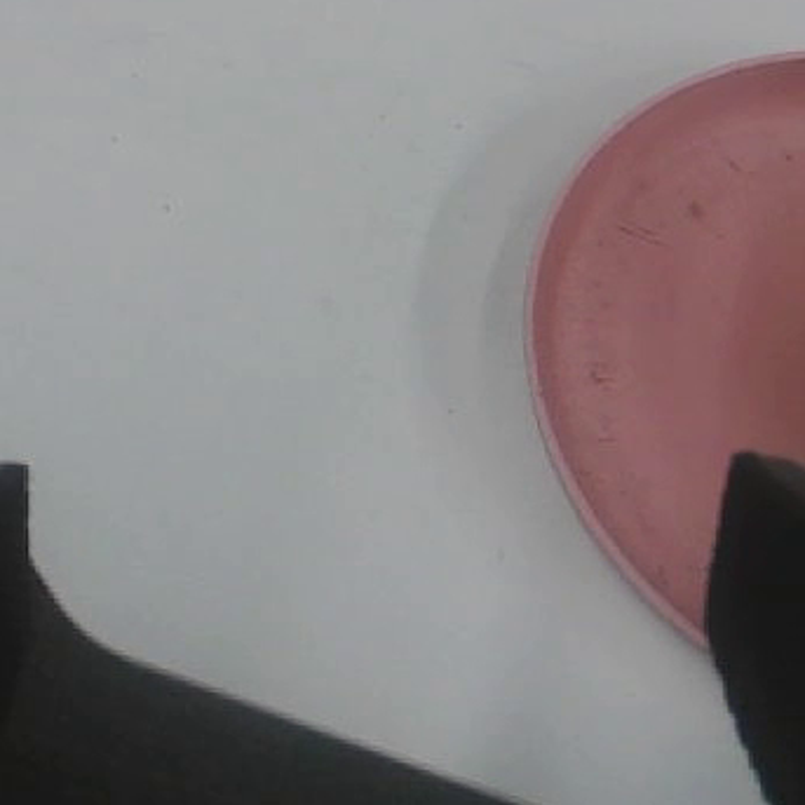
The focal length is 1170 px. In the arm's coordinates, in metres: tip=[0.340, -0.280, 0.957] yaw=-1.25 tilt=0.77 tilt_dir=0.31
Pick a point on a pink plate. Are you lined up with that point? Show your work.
Pink plate: pixel (693, 247)
Going straight down, the gripper lands at: (344, 668)
Gap right in the image ~ 0.110 m
Gap up in the image ~ 0.125 m
Image right, in the arm's axes = (cos(yaw), sin(yaw)) = (cos(-1.25), sin(-1.25)) = (0.315, -0.949)
Image up, in the arm's axes = (-sin(yaw), cos(yaw)) = (0.949, 0.315)
Move = gap right * image right + gap up * image up = 0.110 * (0.315, -0.949) + 0.125 * (0.949, 0.315) = (0.153, -0.065) m
Target = tip + move = (0.340, -0.280) + (0.153, -0.065) = (0.493, -0.345) m
Length of the move = sqrt(0.153**2 + (-0.065)**2) = 0.166 m
Lined up (within 0.02 m)? 0.166 >= 0.02, so no
